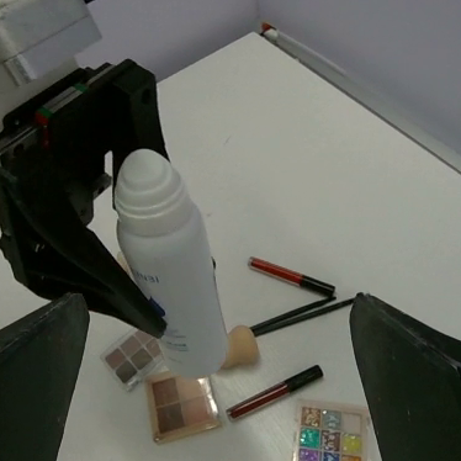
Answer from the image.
the depth move for the colourful palette to reach the bottle, relative to the camera, is closer
The bottle, when compared with the colourful palette in the photo, sits on the left.
In this shot, the vertical image direction of the colourful palette with respect to the bottle is down.
